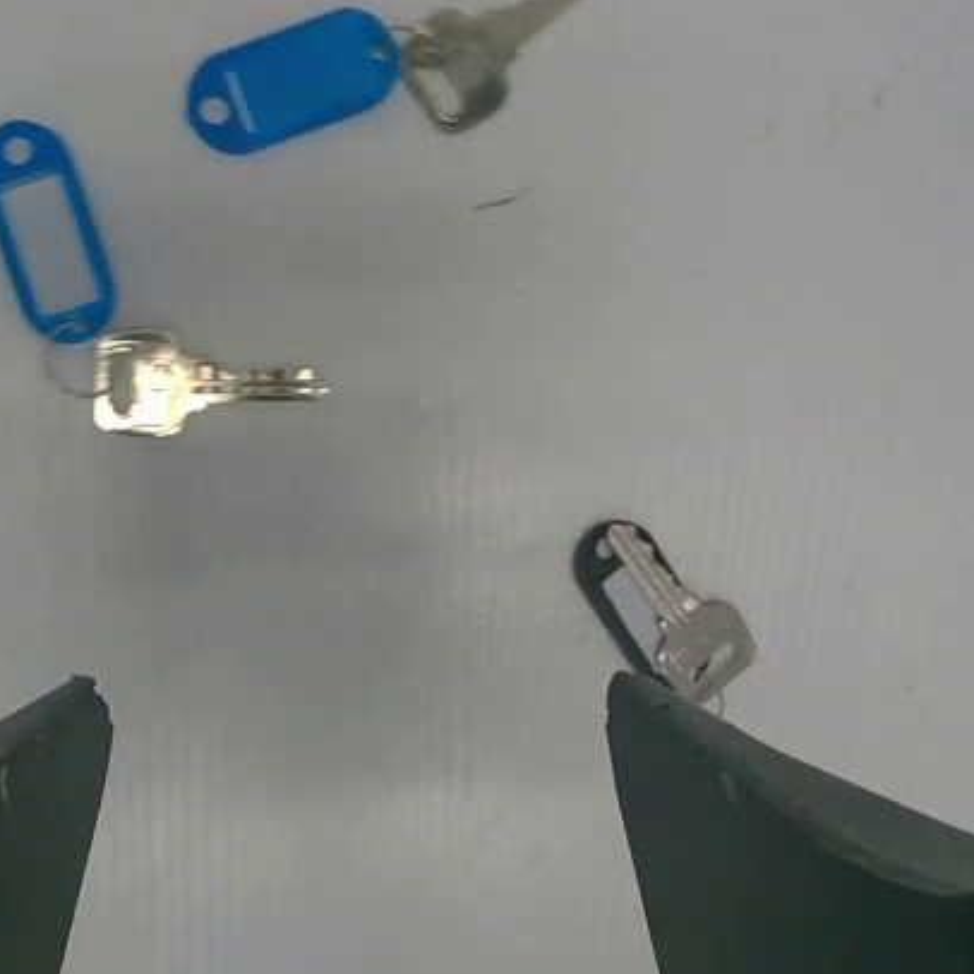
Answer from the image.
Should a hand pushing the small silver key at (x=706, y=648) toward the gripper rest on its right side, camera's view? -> Yes
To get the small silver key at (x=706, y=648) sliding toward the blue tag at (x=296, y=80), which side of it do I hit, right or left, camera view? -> Right
